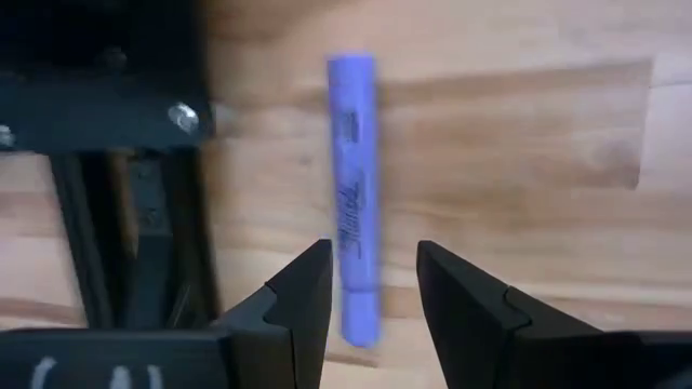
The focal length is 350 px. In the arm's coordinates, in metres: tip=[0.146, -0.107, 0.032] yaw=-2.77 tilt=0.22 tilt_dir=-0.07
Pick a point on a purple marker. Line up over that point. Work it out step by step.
Purple marker: pixel (355, 216)
Where the gripper would land: (392, 219)
Gap right in the picture ≈ -0.014 m
Gap up in the picture ≈ 0.005 m
Picture right, in the arm's axes = (cos(yaw), sin(yaw)) = (cos(-2.77), sin(-2.77)) = (-0.932, -0.363)
Picture up, in the arm's axes = (-sin(yaw), cos(yaw)) = (0.363, -0.932)
Move = gap right × picture right + gap up × picture up = -0.014 × (-0.932, -0.363) + 0.005 × (0.363, -0.932) = (0.015, 0.000) m
Goal = tip + move = (0.146, -0.107) + (0.015, 0.000) = (0.161, -0.107) m
Length of the move = √(0.015² + 0.000²) = 0.015 m
Lined up already (within 0.02 m)? 0.015 < 0.02, so yes
